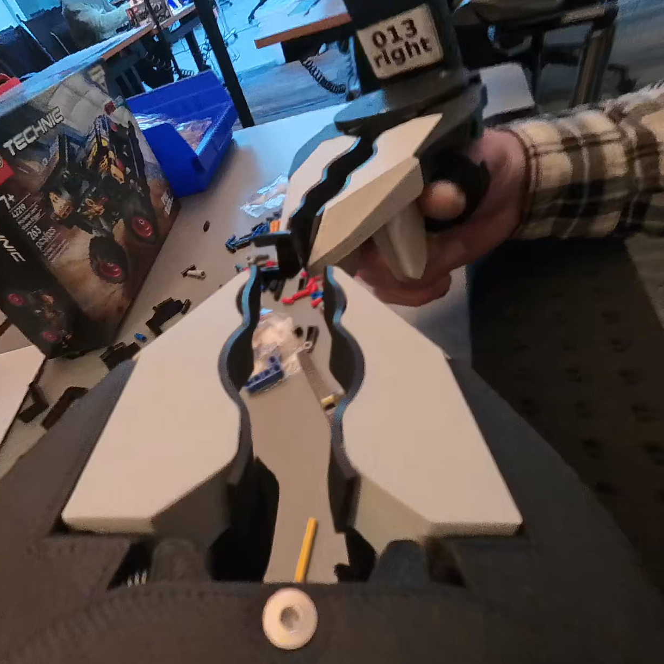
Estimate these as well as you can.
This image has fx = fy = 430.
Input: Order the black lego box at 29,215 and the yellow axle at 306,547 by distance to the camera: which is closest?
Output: yellow axle
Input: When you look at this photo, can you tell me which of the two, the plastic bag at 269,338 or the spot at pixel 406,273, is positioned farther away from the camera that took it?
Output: plastic bag at 269,338
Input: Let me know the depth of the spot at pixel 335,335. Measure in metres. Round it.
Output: 0.11
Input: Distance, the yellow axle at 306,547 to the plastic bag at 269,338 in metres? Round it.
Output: 0.17
